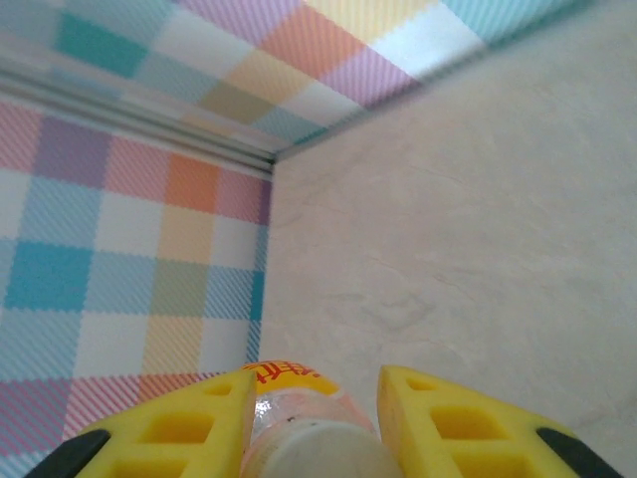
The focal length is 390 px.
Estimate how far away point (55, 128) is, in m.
0.531
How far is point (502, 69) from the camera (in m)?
0.376
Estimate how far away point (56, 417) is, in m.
0.498
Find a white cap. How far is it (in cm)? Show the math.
Location: (309, 448)
Opposite edges: (256, 448), (386, 448)
Size in the image = 386 − 256 = 130 px
True size ≈ 2.6 cm
Depth = focal length × true size / size in the image = 390 × 2.6 / 130 = 7.8 cm
